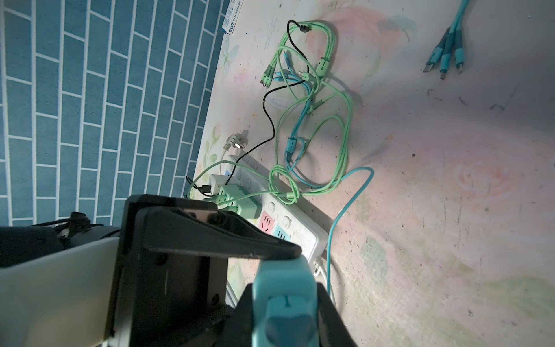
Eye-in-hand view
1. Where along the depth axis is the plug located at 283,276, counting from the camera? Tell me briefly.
Looking through the camera, the plug located at 283,276 is about 7.6 centimeters away.
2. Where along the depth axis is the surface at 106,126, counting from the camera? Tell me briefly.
Looking through the camera, the surface at 106,126 is about 55.3 centimeters away.
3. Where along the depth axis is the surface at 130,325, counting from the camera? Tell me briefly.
Looking through the camera, the surface at 130,325 is about 8.4 centimeters away.
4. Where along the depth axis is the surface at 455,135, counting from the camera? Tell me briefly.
Looking through the camera, the surface at 455,135 is about 18.9 centimeters away.
